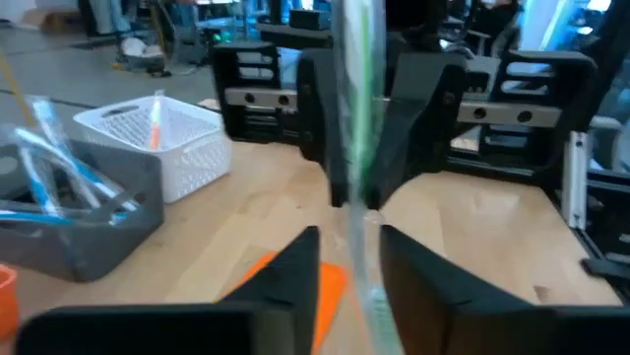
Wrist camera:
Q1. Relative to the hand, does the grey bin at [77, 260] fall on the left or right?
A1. left

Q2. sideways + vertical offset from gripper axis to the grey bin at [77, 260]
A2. left: 23.8 centimeters / down: 11.7 centimeters

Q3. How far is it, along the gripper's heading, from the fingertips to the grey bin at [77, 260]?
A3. 15.7 centimeters

